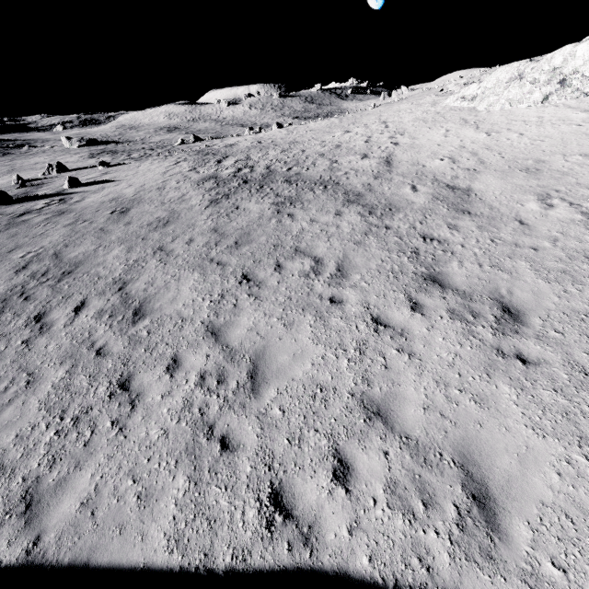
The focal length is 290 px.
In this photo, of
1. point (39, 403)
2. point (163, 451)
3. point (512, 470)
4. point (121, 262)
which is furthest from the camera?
point (121, 262)

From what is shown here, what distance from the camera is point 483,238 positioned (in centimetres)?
888

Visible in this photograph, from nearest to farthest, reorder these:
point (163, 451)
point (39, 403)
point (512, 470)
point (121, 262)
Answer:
1. point (512, 470)
2. point (163, 451)
3. point (39, 403)
4. point (121, 262)

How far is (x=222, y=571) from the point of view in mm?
3904

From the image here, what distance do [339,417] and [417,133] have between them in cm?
2056

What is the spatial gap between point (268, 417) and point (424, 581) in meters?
3.05

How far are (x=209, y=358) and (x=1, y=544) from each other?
4.00 m

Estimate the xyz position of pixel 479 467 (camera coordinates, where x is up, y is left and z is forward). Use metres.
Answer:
(-2.62, -2.80, 4.47)

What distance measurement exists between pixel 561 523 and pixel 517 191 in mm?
10601

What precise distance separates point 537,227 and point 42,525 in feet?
43.3

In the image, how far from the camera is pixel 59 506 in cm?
464

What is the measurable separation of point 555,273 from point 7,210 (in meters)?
24.3

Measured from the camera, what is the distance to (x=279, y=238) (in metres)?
10.7

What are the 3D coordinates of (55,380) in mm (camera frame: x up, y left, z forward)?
(-1906, 5290, 6523)

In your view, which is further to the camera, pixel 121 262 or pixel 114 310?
pixel 121 262

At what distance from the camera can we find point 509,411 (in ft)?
16.5

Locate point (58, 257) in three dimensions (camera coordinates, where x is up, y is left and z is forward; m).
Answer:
(1.38, 8.72, 10.88)

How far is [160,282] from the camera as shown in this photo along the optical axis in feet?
29.8

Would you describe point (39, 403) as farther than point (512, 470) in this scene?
Yes

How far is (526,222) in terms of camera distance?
9.20 metres

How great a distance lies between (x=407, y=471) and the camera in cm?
454

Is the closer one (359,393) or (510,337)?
(359,393)

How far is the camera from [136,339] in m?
7.30
